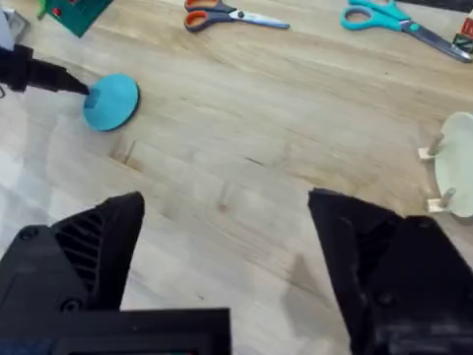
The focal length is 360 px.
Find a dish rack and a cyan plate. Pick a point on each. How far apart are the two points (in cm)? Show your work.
Dish rack: at (438, 177), depth ~ 45.2 cm
Cyan plate: at (110, 102), depth ~ 66.5 cm
Offset in the image plane ~ 49.6 cm
Depth offset = 66.5 - 45.2 = 21.3 cm
Distance = sqrt(offset in the image plane**2 + depth offset**2) = sqrt(49.6**2 + 21.3**2) = 54.0 cm
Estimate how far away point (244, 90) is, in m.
0.587
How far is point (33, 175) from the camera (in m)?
0.676
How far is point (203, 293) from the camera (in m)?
0.507
